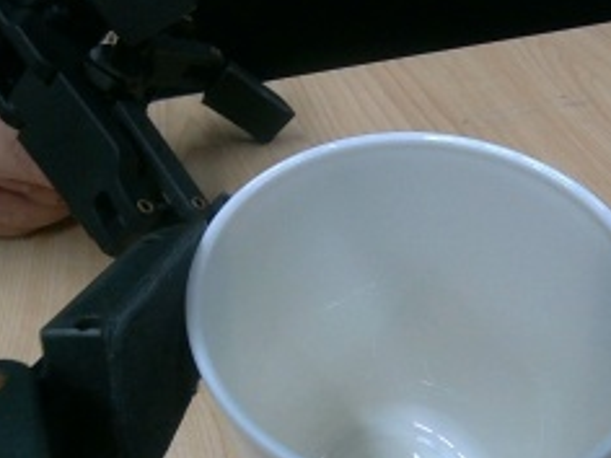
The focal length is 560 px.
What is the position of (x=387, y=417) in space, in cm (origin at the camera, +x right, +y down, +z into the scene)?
(2.2, 5.1, 15.0)

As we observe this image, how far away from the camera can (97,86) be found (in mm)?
188

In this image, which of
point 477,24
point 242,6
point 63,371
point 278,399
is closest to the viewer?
point 63,371

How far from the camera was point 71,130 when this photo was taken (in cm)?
17.9

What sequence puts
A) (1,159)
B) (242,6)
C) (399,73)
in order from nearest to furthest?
(1,159) < (399,73) < (242,6)

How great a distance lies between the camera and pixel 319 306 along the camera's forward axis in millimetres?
121

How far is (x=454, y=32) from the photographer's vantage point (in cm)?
100.5

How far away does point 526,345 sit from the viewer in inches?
4.33

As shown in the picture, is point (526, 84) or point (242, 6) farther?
point (242, 6)

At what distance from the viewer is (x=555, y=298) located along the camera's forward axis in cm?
9.7

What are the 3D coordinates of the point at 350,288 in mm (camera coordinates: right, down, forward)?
(10, 13, 123)

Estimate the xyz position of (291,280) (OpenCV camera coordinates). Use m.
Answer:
(-0.002, 0.010, 0.110)

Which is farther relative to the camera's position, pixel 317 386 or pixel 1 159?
pixel 1 159

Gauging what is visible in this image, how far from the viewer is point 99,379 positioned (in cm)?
6.6

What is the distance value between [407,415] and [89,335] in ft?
0.351

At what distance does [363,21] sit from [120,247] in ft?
2.797

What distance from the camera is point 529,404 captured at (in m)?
0.112

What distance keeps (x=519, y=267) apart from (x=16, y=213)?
7.99 inches

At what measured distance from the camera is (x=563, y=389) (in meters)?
0.096

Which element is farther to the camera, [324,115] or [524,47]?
[524,47]

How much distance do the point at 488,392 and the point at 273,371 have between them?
5.2 cm

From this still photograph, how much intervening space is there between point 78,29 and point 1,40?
0.076ft
